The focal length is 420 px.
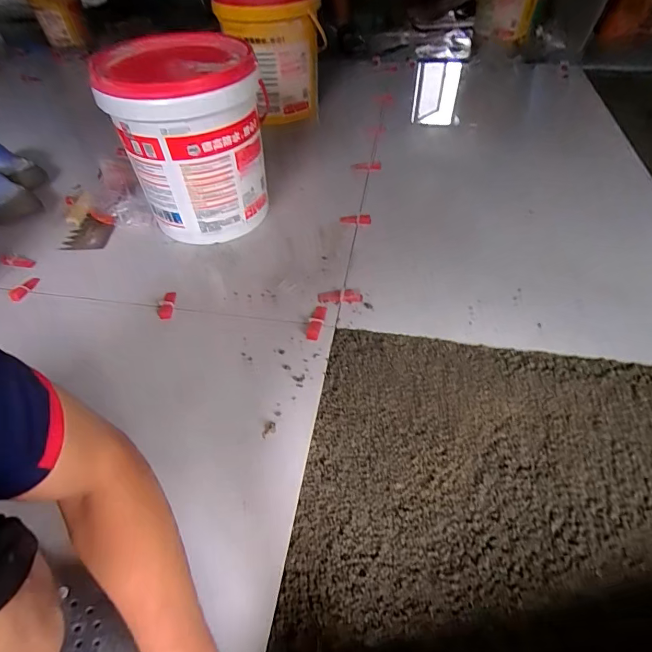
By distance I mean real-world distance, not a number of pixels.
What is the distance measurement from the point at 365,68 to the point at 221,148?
126.4 cm

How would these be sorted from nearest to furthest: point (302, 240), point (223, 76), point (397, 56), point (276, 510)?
point (276, 510) → point (223, 76) → point (302, 240) → point (397, 56)

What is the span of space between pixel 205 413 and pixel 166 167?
48.0cm

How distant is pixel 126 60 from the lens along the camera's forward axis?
84.6 centimetres

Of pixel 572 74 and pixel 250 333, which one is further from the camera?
pixel 572 74

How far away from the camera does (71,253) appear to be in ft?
3.081

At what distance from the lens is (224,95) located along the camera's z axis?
74.6 cm

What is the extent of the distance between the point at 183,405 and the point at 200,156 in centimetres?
47.1

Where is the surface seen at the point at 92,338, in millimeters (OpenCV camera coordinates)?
(-440, 24, 782)

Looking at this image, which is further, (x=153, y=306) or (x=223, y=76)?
(x=153, y=306)

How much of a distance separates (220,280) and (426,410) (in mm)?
507

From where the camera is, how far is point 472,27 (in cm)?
192.9

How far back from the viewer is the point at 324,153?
50.77 inches

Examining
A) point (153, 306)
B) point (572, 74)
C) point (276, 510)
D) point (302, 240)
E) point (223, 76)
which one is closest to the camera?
point (276, 510)

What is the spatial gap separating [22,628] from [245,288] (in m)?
0.703

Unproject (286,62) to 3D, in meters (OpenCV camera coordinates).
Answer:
(-0.118, -0.776, 1.224)

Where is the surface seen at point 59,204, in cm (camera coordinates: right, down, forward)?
(-67.4, -30.7, 104.9)

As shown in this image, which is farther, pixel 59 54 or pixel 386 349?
pixel 59 54

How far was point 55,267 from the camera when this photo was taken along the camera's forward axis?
913mm

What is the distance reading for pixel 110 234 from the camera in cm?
96.3

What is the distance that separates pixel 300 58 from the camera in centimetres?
123.6

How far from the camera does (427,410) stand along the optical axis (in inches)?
26.21

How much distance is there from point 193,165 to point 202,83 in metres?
0.151
